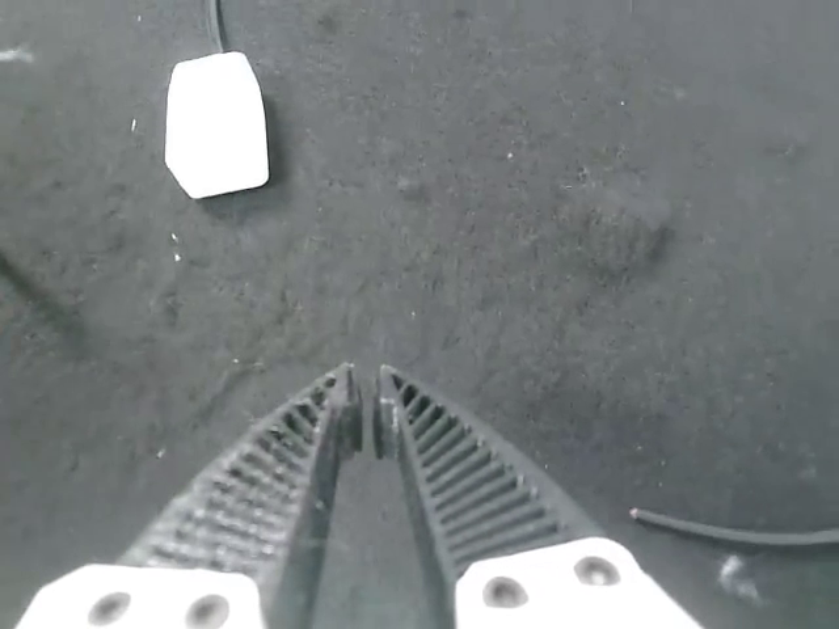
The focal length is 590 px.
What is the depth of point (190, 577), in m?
0.08
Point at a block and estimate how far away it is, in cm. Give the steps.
Location: (215, 126)
Opposite edges: (167, 101), (261, 96)
Span in the image = sqrt((261 - 167)^2 + (101 - 96)^2) = 94 px
Real span: about 3.2 cm
Distance from the camera = focal length * real span / span in the image = 590 * 3.2 / 94 = 20.1 cm
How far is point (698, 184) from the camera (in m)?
0.20
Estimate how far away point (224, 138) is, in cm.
20.0
